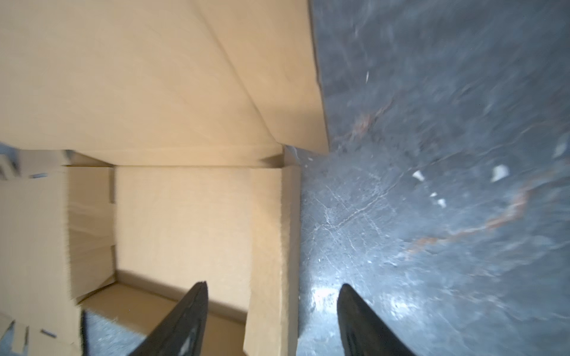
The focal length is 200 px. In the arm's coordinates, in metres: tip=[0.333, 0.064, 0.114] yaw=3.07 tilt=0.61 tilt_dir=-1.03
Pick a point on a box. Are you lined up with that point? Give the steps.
Box: pixel (109, 241)
Going straight down, the gripper lands at: (310, 238)
Gap right in the picture ≈ -0.280 m
Gap up in the picture ≈ -0.027 m
Picture right, in the arm's axes = (cos(yaw), sin(yaw)) = (cos(3.07), sin(3.07)) = (-0.997, 0.072)
Picture up, in the arm's axes = (-sin(yaw), cos(yaw)) = (-0.072, -0.997)
Move = gap right × picture right + gap up × picture up = -0.280 × (-0.997, 0.072) + (-0.027) × (-0.072, -0.997) = (0.281, 0.007) m
New position = tip + move = (0.333, 0.064) + (0.281, 0.007) = (0.614, 0.071) m
Distance to move = √(0.281² + 0.007²) = 0.281 m
Lined up (within 0.02 m)? 0.281 ≥ 0.02, so no
